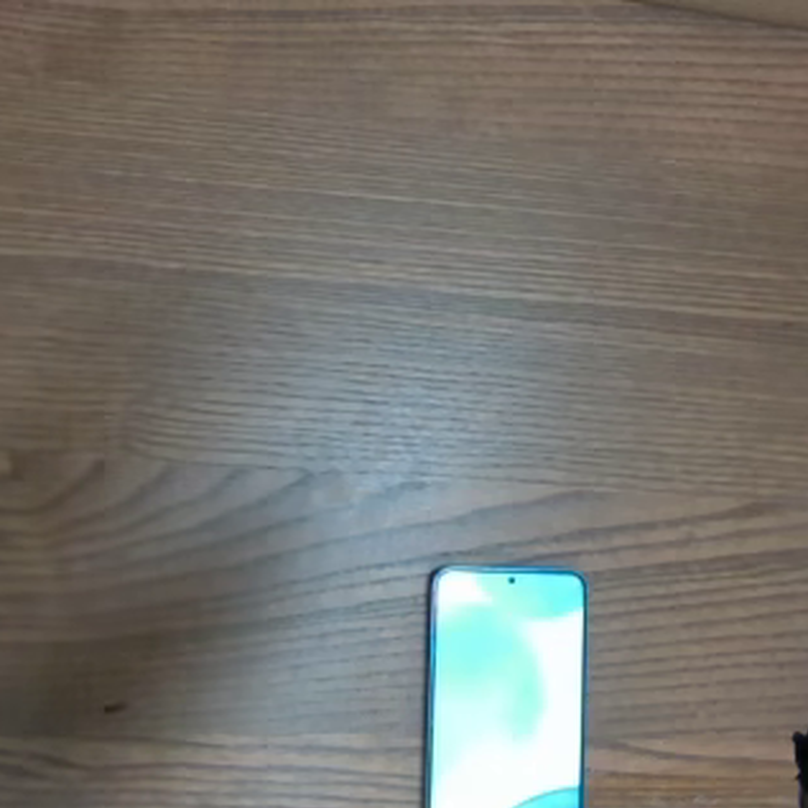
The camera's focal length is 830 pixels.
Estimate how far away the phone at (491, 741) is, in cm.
39.6
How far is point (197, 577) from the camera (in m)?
0.371
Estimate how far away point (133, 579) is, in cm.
36.6
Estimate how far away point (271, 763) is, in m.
0.371
